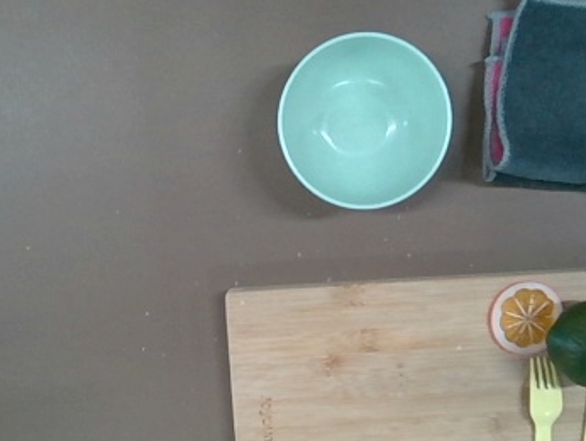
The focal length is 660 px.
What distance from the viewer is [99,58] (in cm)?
49.8

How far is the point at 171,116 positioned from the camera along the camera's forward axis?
0.50 m

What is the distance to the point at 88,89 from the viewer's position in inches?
19.69

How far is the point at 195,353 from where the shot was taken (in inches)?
20.60

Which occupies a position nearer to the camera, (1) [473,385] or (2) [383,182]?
(2) [383,182]

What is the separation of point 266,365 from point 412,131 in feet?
0.69

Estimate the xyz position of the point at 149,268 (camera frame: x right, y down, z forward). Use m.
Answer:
(-0.113, 0.038, 0.515)

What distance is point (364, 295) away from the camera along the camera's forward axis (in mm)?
506

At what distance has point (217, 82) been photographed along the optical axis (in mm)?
502

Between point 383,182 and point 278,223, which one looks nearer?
point 383,182

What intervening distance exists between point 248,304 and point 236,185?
0.09 metres

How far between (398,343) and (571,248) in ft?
0.51

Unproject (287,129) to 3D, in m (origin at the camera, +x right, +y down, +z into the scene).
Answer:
(-0.004, -0.063, 0.465)

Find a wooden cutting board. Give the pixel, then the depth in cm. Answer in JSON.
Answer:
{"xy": [415, 419], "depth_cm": 51.8}

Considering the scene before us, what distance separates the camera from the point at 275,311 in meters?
0.51

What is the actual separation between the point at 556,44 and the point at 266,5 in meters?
0.22

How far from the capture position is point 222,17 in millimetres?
497
